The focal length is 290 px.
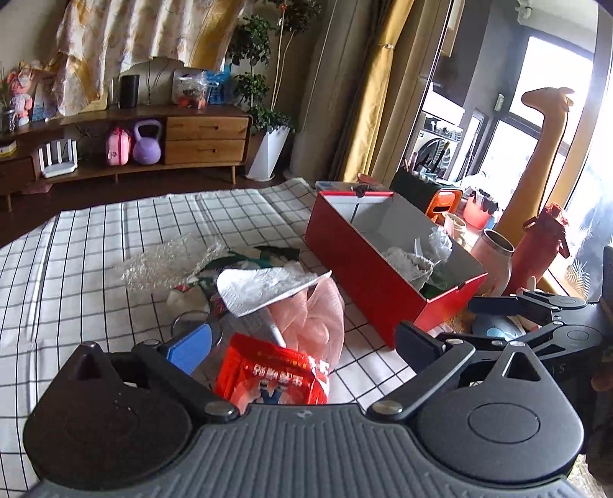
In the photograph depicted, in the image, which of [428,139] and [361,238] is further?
[428,139]

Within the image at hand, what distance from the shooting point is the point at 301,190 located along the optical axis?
28.72 inches

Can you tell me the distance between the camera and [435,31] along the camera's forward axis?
50.33 inches

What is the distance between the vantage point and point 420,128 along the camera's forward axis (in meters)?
1.789

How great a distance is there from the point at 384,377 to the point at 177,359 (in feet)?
1.082

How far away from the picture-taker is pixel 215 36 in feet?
4.355

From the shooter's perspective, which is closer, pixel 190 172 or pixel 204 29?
pixel 204 29

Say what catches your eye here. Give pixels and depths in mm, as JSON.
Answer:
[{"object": "red box", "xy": [368, 276], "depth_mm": 424}, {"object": "pink cup", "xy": [494, 260], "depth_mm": 498}, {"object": "red snack packet", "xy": [272, 375], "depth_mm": 278}, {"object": "white paper towel", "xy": [264, 287], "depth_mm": 348}, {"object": "pink knitted cloth", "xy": [321, 317], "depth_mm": 323}, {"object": "red bottle", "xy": [540, 245], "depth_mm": 489}]

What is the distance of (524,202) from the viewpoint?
958 mm

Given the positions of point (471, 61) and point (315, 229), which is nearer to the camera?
point (315, 229)

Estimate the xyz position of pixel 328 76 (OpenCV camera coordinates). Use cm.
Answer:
(15.7, -115.5, 159.9)

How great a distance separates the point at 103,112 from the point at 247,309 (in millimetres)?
1719

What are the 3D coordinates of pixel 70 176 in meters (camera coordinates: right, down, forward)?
(-1.359, -0.459, 1.214)

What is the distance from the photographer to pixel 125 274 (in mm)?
391

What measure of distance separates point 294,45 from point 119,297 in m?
1.882

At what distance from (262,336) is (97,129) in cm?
189.0

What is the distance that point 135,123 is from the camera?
4.311ft

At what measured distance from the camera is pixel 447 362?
78 mm
